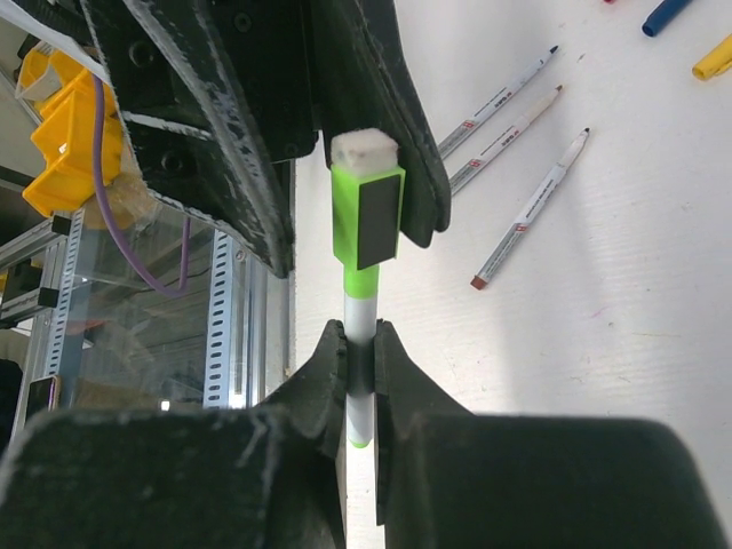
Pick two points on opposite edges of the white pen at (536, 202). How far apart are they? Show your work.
Physical span ≈ 13.0 cm
Edge pixels: (476, 287), (588, 129)
Apparent span = √((588 - 476)² + (287 - 129)²) = 194 px
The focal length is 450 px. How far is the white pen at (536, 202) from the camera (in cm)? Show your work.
Distance from the camera = focal length × physical span / apparent span = 450 × 13.0 / 194 = 30.2 cm
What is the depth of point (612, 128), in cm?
29.5
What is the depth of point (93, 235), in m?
0.705
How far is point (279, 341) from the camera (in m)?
0.418
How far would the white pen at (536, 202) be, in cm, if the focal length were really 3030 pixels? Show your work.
Distance from the camera = focal length × physical span / apparent span = 3030 × 13.0 / 194 = 203.0 cm
